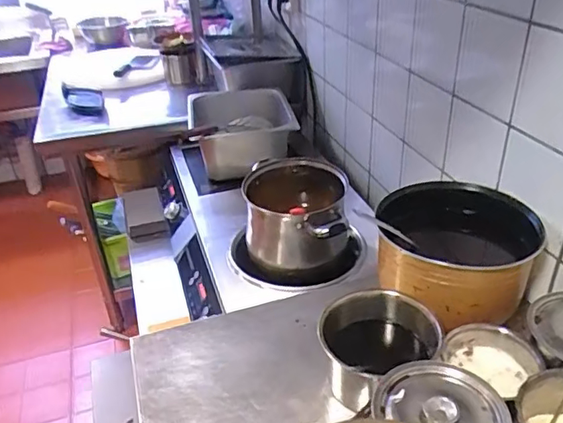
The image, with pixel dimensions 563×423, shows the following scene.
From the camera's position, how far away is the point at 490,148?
1085mm

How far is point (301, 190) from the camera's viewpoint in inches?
43.80

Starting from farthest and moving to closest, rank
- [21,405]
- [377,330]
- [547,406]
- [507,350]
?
[21,405] > [377,330] > [507,350] > [547,406]

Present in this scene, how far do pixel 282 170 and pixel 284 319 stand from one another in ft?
1.138

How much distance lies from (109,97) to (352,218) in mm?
1070

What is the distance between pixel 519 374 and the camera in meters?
0.639

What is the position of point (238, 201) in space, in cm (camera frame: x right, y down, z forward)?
(-10.6, -2.4, 130.7)

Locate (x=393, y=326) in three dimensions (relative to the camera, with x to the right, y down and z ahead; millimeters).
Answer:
(155, 160, 732)

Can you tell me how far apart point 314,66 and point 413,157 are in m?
0.411

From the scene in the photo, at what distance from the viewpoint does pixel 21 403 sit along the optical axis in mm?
1758

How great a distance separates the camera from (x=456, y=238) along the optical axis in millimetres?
835

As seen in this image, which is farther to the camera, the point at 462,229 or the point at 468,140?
the point at 468,140

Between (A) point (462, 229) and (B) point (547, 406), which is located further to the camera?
(A) point (462, 229)

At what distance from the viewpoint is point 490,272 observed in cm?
67.6

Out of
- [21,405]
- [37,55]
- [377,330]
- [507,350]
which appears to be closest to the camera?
[507,350]

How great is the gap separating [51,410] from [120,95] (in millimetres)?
1030

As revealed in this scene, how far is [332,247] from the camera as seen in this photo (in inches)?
39.71

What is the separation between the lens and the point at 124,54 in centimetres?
189.3

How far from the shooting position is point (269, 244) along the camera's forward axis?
994 millimetres

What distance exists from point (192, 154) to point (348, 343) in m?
0.859

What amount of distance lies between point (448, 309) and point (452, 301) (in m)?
0.020

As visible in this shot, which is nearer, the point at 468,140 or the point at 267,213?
the point at 267,213

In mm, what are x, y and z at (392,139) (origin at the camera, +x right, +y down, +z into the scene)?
(248, -161, 1178)
